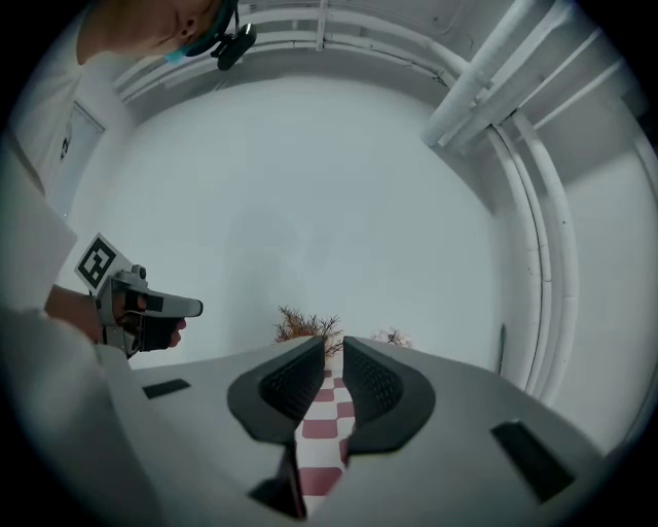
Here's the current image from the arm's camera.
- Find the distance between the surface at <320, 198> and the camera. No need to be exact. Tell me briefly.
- Depth: 26 inches.
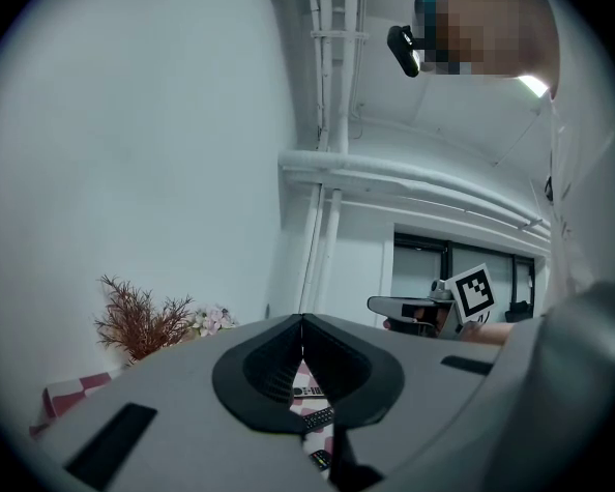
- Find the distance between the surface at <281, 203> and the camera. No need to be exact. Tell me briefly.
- Depth: 57 inches.
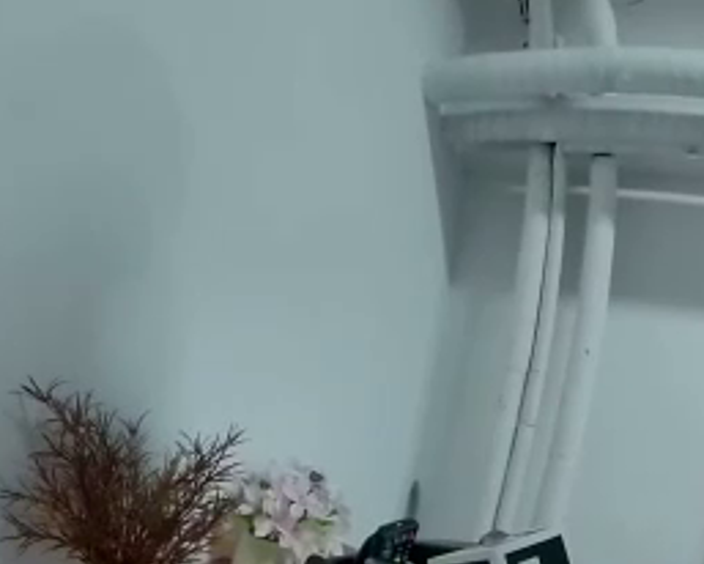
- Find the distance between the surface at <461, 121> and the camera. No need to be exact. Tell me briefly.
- Depth: 55 inches.
